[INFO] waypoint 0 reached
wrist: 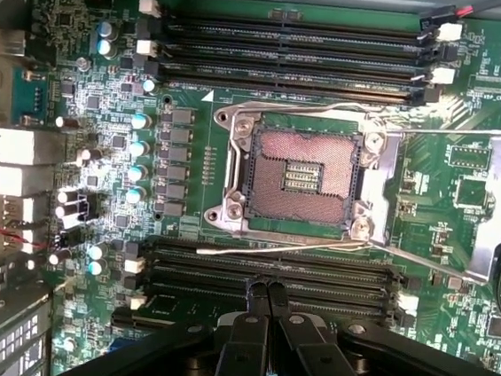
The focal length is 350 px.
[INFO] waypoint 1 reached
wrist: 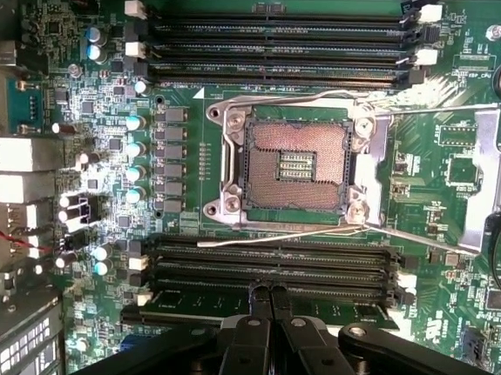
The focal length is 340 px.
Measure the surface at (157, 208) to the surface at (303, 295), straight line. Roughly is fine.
About 101 millimetres
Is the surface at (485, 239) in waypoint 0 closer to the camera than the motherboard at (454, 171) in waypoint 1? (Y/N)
Y
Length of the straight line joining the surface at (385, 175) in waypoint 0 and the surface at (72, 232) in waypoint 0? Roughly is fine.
About 176 millimetres
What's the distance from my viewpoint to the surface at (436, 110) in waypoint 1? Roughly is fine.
About 187 millimetres
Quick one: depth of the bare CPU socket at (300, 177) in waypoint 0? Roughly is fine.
About 194 millimetres
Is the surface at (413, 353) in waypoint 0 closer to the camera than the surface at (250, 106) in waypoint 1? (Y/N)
Y
